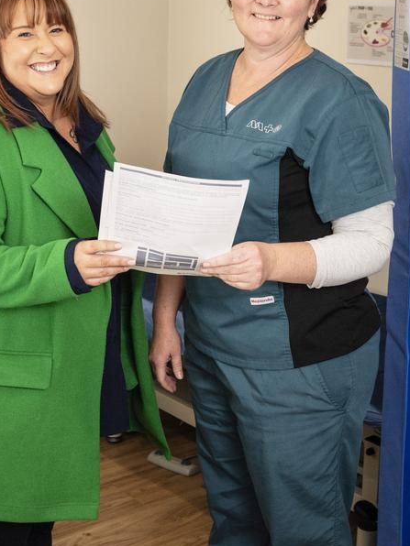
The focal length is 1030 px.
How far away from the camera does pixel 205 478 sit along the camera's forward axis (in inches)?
77.0

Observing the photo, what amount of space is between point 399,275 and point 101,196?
1.90ft

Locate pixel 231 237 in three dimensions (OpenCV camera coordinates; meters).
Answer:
(0.04, -0.05, 1.55)

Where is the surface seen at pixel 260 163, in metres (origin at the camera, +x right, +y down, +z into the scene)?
(0.09, -0.17, 1.67)

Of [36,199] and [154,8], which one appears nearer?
[36,199]

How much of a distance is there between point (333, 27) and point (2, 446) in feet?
6.18

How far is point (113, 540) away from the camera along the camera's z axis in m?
2.66

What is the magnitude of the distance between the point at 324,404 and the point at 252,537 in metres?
0.38

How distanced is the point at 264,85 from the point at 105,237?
404mm

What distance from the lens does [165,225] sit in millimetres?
1508

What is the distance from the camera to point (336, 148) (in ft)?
5.39

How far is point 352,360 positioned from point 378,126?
1.28 ft

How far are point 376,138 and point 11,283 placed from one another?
621mm

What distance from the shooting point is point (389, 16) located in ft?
9.54

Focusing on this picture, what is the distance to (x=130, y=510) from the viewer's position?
2826 millimetres

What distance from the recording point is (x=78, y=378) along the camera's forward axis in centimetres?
173

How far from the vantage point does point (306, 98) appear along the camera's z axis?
5.44 feet

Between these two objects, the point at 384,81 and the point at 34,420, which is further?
the point at 384,81

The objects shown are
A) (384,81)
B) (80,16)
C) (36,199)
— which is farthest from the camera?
(80,16)

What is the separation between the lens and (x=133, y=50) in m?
3.68

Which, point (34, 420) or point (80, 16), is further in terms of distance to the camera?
point (80, 16)

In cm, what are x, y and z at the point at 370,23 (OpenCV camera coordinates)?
(47, -70, 298)

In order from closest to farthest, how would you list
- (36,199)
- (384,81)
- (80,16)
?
1. (36,199)
2. (384,81)
3. (80,16)
